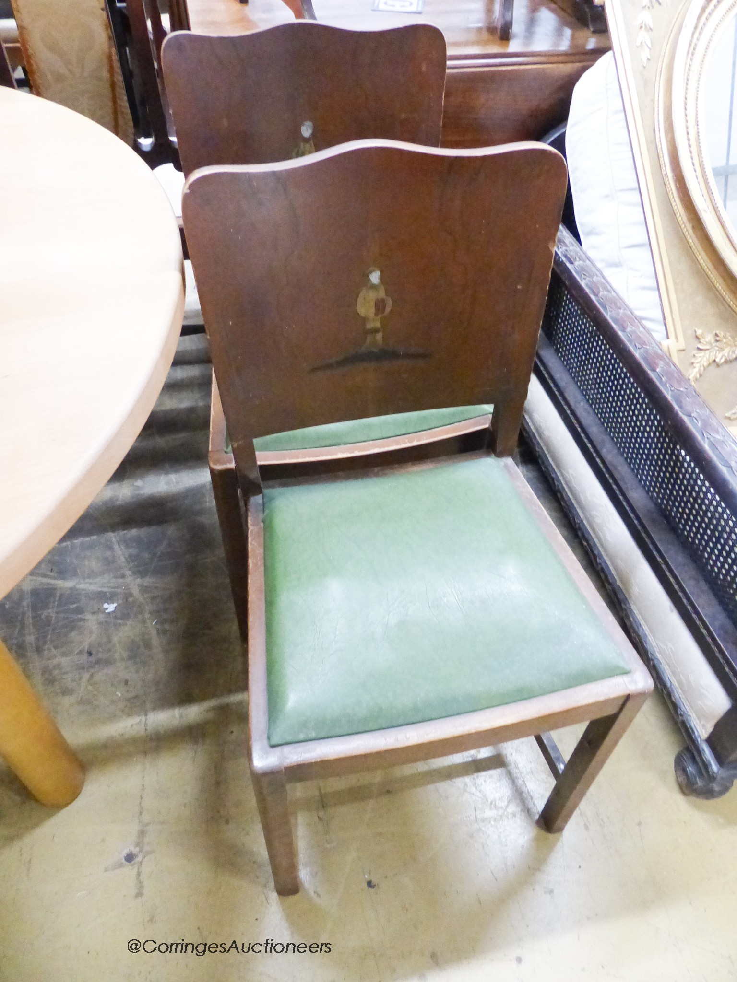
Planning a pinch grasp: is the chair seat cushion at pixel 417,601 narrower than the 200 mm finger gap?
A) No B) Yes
A
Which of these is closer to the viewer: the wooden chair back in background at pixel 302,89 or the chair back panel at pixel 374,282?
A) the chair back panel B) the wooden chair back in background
A
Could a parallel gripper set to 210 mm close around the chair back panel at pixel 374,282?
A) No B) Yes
A
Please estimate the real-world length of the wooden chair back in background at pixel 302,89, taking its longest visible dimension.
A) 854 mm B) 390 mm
B
